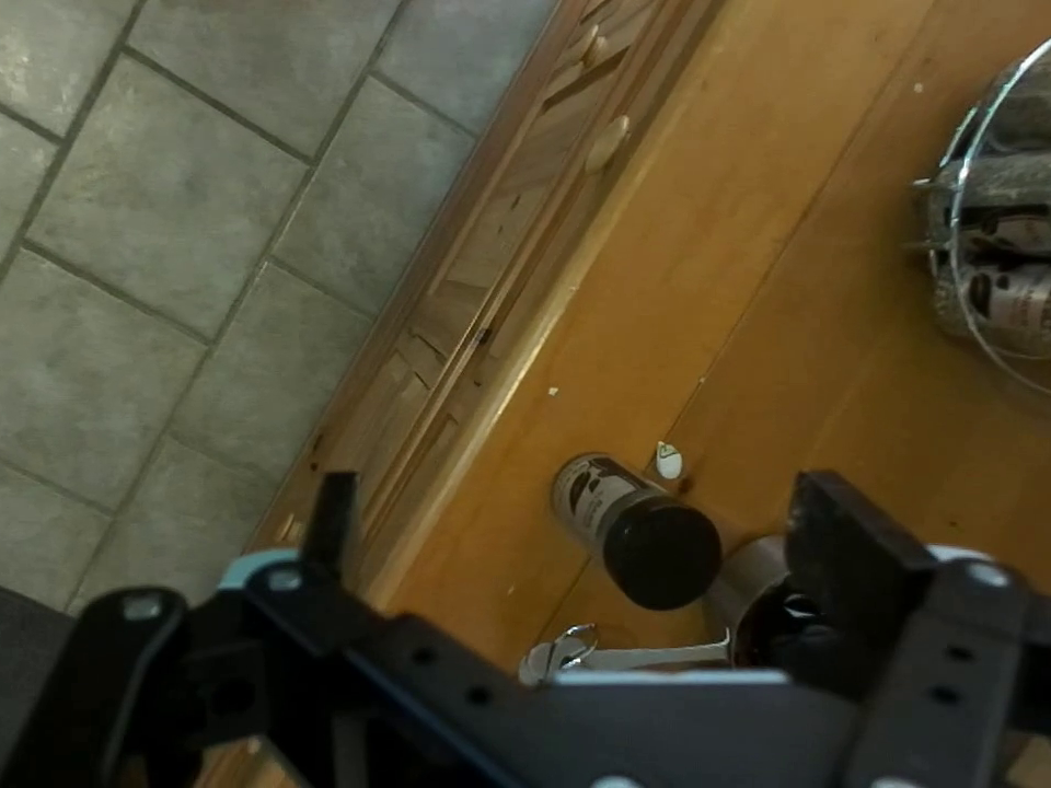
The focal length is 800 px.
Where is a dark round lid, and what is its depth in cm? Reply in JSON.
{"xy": [662, 551], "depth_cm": 30.3}
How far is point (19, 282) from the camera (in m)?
1.139
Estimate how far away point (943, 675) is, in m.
0.086
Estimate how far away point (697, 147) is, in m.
0.372
